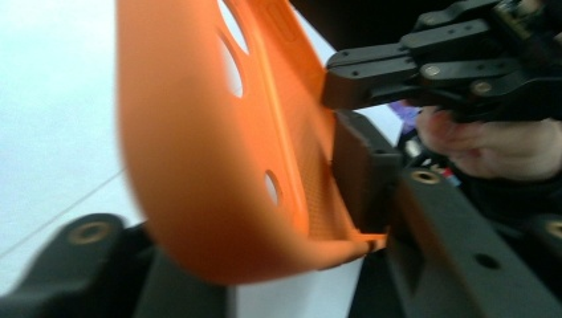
How far does the camera sit from the point at (13, 272), in centimeters? No need to be exact.
14 centimetres
Which one is closer to the lens, the point at (171, 111) or the point at (430, 199), in this image?
the point at (171, 111)
Need depth of the point at (178, 49) from the camera. I need it in centimeters. No need to be exact.
4 centimetres
I'd like the distance from the camera to the point at (545, 21). I need it in centimeters. No need to be exact.
14 centimetres
Give me the range from the camera to the point at (167, 16). I need it in centimeters. No need to be exact.
5 centimetres
Depth estimate for the point at (174, 251), please. I need it in centimeters. No need to be exact.
5 centimetres
